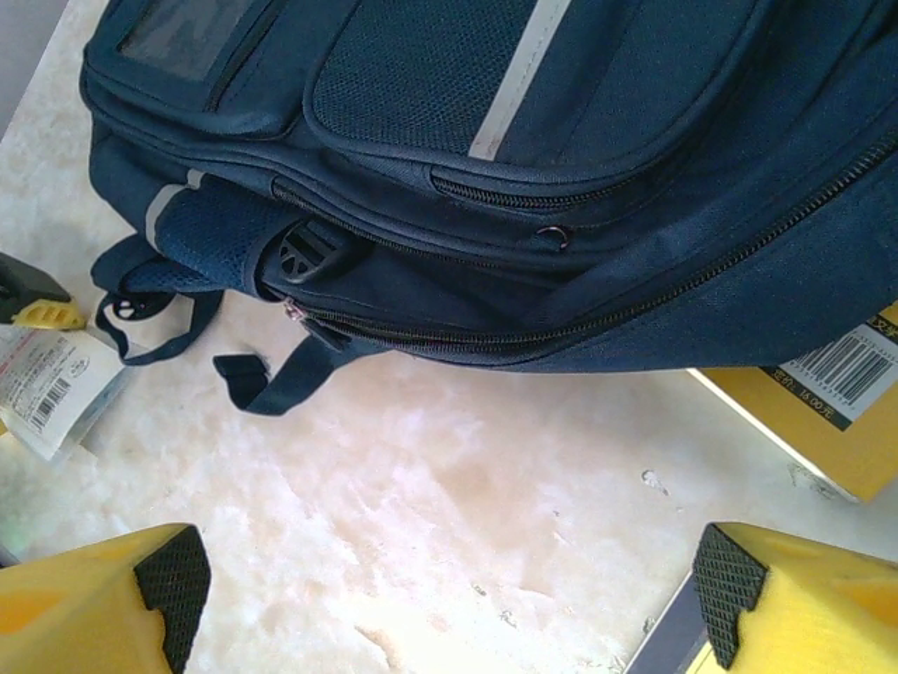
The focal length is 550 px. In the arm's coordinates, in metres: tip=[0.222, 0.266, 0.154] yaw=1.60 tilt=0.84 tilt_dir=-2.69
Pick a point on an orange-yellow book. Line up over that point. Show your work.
Orange-yellow book: at (828, 423)
Where the gripper would land: (602, 527)
Error right in the image ≈ 0.082 m
Error up in the image ≈ 0.035 m
Image right, in the arm's axes = (cos(yaw), sin(yaw)) = (cos(1.60), sin(1.60)) = (-0.029, 1.000)
Image up, in the arm's axes = (-sin(yaw), cos(yaw)) = (-1.000, -0.029)
Move = error right × image right + error up × image up = 0.082 × (-0.029, 1.000) + 0.035 × (-1.000, -0.029) = (-0.037, 0.081) m
Target = tip + move = (0.222, 0.266) + (-0.037, 0.081) = (0.185, 0.347) m
Length of the move = √((-0.037)² + 0.081²) = 0.089 m
Lined up already (within 0.02 m)? 0.089 ≥ 0.02, so no
